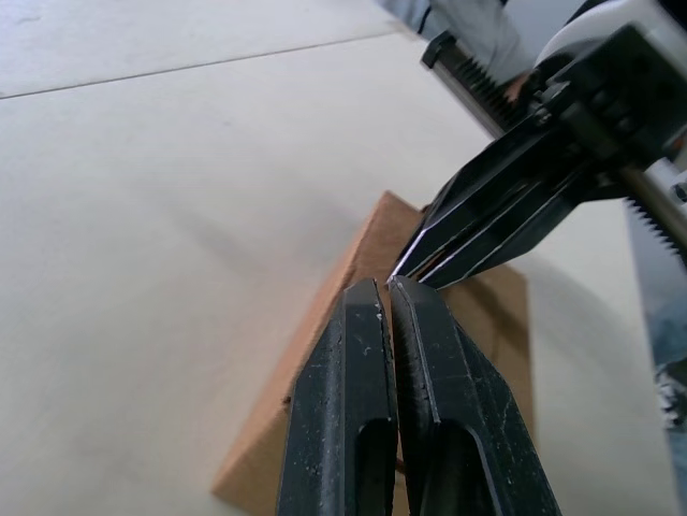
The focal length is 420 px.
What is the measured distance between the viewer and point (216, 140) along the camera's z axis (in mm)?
240

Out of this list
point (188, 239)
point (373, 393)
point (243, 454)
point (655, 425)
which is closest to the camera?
point (373, 393)

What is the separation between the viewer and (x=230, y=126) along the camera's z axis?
0.254m

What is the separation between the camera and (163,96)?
0.798ft

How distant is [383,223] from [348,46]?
1.155ft

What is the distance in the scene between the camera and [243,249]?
0.196 metres

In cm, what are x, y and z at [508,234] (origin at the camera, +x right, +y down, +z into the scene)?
(4.8, -0.6, 12.5)

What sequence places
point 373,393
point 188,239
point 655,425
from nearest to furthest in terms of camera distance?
1. point 373,393
2. point 188,239
3. point 655,425

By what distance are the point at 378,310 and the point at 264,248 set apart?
13.3 centimetres

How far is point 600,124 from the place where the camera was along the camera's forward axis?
11.8cm

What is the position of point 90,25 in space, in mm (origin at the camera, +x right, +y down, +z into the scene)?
(-153, -140, 255)

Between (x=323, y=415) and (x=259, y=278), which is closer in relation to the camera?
(x=323, y=415)

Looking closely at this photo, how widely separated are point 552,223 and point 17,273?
6.95 inches

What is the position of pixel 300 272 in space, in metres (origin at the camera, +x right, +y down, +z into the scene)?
(-0.021, 0.007, 0.202)

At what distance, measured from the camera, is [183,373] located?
0.147m

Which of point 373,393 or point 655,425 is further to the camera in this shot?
point 655,425

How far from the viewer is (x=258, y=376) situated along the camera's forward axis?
0.521 ft

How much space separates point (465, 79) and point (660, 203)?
0.244 ft

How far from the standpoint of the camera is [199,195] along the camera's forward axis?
207mm

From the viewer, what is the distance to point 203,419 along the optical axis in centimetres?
14.0

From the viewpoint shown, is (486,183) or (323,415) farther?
(486,183)

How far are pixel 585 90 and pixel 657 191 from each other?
0.040m

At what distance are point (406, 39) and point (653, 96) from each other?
0.487m
